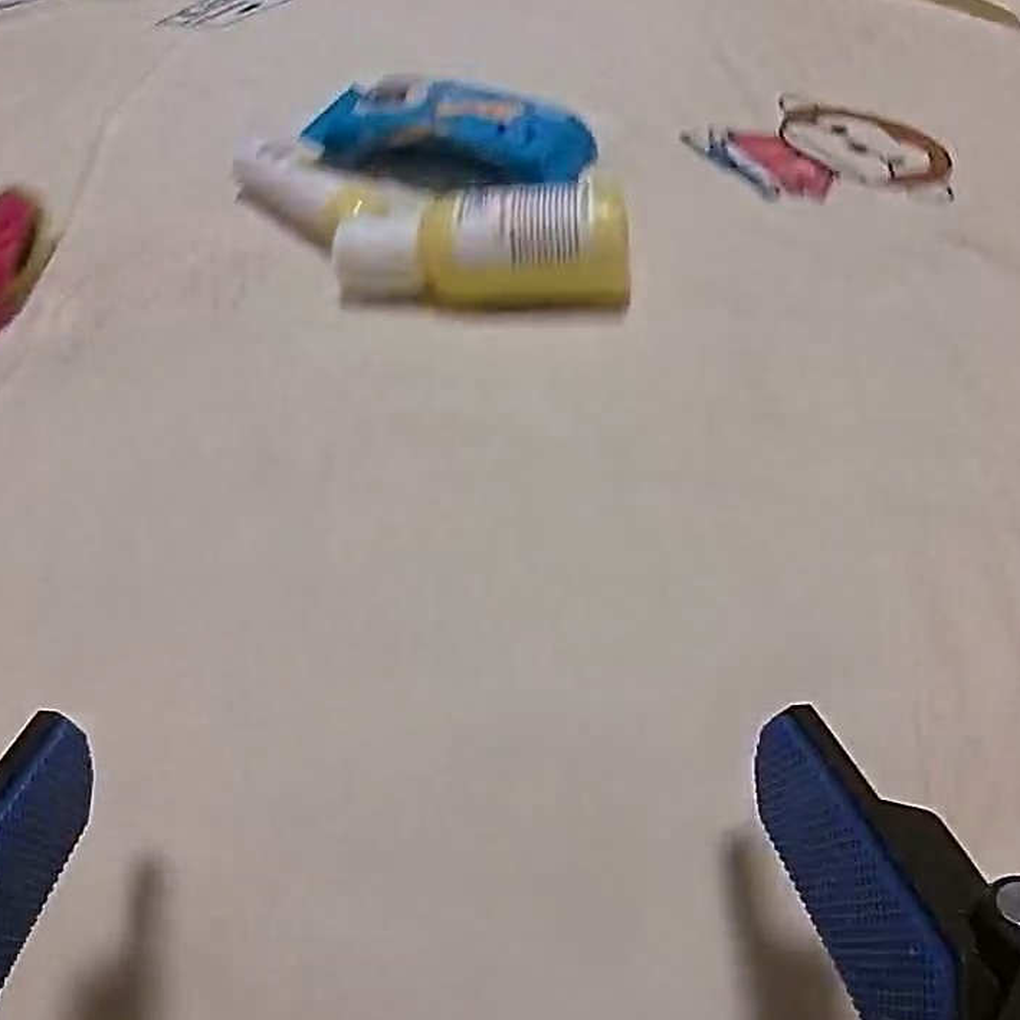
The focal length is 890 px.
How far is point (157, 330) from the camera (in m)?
0.245
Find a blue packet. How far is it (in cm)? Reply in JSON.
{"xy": [397, 118], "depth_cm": 28.6}
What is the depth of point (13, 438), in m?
0.218
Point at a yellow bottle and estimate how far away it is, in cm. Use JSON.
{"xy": [492, 249], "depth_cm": 22.8}
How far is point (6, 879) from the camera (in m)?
0.081
